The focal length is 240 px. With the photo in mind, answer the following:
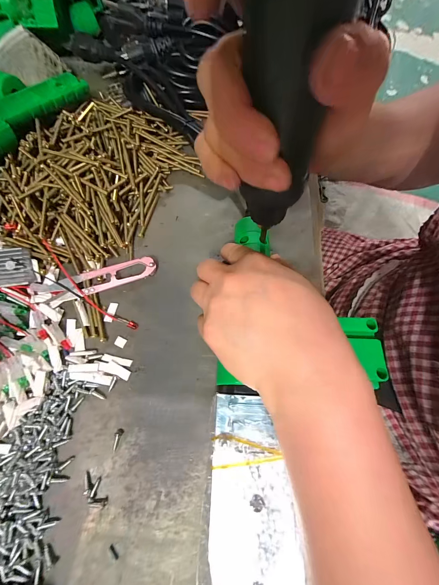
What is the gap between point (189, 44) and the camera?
27.2cm

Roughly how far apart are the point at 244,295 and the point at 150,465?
0.15m

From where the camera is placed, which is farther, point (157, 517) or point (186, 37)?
point (186, 37)

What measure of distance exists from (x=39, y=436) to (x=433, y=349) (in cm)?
31.2

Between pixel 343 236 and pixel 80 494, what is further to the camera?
pixel 343 236

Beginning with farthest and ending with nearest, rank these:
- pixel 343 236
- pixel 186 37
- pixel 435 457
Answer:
1. pixel 343 236
2. pixel 186 37
3. pixel 435 457

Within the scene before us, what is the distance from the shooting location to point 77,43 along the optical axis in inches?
10.29

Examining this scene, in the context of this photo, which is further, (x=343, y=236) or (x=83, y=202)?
(x=343, y=236)

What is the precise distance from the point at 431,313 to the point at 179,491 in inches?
9.82

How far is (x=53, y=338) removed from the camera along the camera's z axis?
8.34 inches

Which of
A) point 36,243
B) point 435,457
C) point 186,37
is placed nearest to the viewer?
point 435,457

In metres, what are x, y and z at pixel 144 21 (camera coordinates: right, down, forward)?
(-0.085, -0.307, 0.275)

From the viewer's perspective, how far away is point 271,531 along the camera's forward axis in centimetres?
15.0

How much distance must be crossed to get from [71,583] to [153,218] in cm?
29.6

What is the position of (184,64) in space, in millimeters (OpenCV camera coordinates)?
(-39, -256, 271)

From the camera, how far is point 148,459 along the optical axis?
0.619ft

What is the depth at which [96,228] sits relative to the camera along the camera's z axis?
237mm

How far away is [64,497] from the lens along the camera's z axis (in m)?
0.18

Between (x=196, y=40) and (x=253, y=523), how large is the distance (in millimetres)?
448

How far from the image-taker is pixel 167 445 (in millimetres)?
192

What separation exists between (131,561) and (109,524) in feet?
0.09

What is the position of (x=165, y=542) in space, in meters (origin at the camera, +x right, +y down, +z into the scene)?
(-0.038, 0.178, 0.172)

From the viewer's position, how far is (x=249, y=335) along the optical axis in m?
0.14
